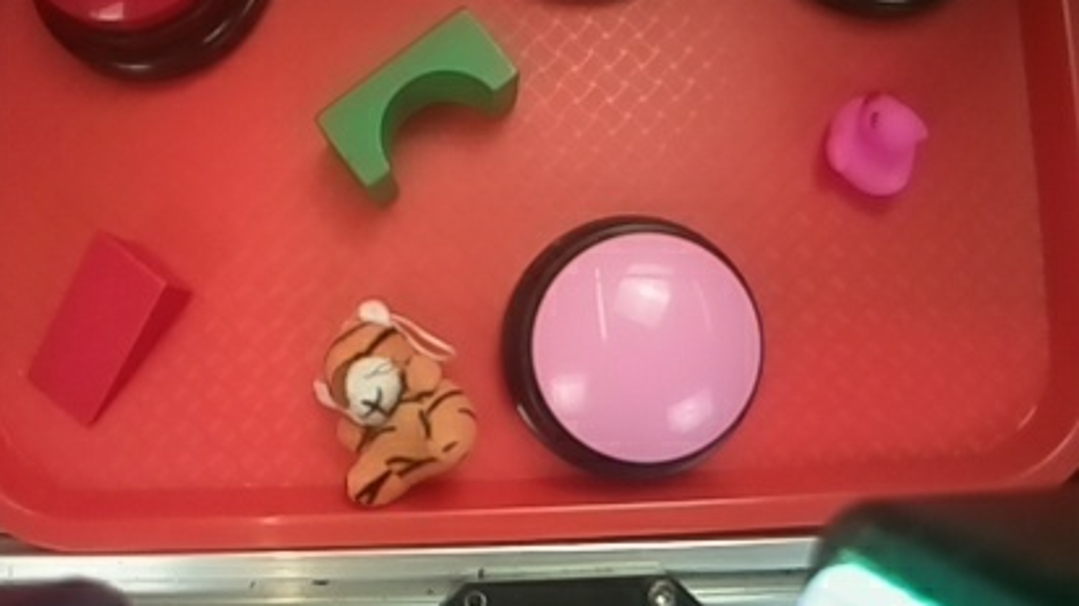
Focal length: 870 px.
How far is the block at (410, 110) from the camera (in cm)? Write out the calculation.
Physical size: about 6.2 cm
Endpoints: (341, 160), (500, 47)
Size in the image = sqrt((500 - 341)^2 + (160 - 47)^2) = 195 px
Distance = focal length * physical size / size in the image = 870 * 6.2 / 195 = 27.7 cm
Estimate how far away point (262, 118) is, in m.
0.298
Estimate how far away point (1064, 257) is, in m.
0.295
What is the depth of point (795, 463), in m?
0.293
